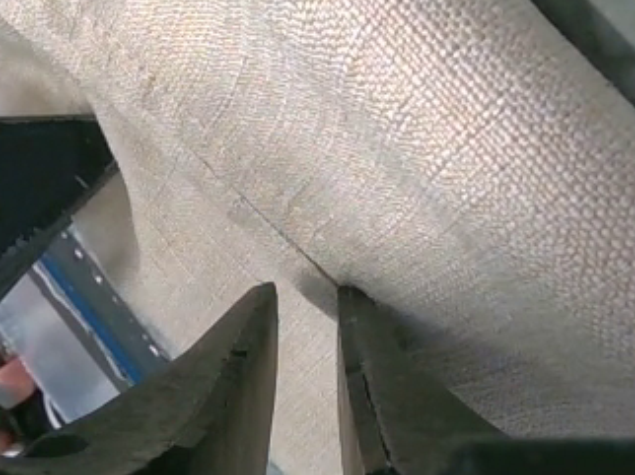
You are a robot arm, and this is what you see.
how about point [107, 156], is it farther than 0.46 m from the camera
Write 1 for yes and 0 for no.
0
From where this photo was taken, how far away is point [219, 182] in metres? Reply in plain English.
Maybe 0.154 m.
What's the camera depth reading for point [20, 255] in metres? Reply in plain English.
I'd estimate 0.186 m.
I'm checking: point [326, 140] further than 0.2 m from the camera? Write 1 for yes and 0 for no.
0
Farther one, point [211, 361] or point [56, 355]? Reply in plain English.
Point [56, 355].
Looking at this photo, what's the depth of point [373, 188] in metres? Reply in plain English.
About 0.118 m from the camera.
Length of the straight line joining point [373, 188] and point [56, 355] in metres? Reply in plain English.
I get 0.477 m.
